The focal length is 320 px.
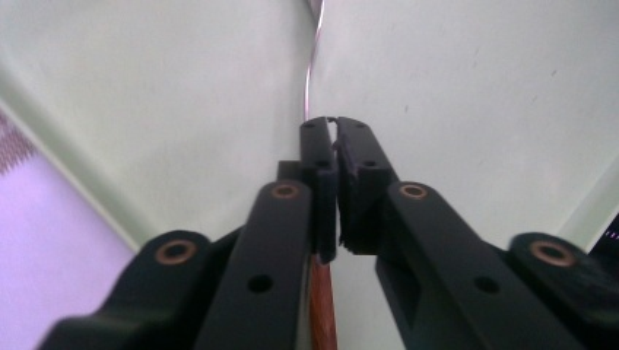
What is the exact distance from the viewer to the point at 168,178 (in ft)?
0.42

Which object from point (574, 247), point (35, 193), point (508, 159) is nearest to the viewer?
point (574, 247)

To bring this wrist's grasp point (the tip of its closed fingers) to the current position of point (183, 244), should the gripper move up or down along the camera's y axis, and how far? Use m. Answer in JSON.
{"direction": "down", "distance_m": 0.019}

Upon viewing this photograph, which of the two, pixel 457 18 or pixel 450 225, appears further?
pixel 457 18

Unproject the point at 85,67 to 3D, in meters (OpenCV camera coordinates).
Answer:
(-0.090, -0.043, 0.126)

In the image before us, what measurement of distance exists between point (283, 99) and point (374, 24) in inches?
2.49

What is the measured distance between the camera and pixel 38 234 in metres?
0.12

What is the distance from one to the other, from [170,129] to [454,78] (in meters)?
0.14

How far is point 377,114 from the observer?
15.5 cm

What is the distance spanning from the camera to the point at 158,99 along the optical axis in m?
0.13

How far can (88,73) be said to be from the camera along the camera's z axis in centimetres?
12.6

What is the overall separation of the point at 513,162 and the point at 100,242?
20.3cm

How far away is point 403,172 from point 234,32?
4.04 inches

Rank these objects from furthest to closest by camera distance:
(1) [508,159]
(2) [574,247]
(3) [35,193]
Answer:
(1) [508,159] > (3) [35,193] > (2) [574,247]

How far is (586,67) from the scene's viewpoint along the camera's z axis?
0.630 feet

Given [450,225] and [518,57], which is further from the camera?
[518,57]

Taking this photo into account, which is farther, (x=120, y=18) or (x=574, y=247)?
(x=120, y=18)

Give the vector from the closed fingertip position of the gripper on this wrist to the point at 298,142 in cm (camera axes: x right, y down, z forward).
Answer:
(-1.0, -1.0, 3.6)

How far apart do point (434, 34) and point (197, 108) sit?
128 millimetres

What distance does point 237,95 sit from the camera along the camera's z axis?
14.0 cm

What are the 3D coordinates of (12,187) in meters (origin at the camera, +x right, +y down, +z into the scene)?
(-0.112, 0.005, 0.119)

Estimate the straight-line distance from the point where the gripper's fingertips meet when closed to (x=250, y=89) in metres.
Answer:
0.06

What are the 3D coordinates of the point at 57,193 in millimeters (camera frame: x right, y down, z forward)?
(-98, 7, 122)

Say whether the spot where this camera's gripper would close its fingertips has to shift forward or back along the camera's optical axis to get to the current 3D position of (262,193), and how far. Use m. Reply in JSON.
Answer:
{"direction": "back", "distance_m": 0.029}

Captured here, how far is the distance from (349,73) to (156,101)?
88 mm

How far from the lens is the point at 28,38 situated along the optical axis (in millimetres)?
122

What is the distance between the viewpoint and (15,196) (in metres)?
0.12
